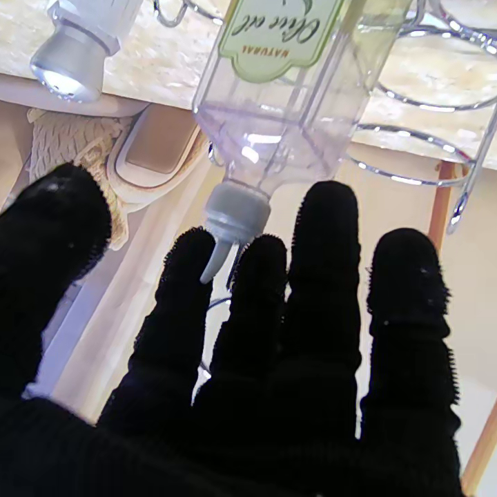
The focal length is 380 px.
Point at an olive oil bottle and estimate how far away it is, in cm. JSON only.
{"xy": [284, 90], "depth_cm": 10.6}
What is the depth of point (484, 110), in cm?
23.0
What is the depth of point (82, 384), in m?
0.445
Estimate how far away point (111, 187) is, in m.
0.497
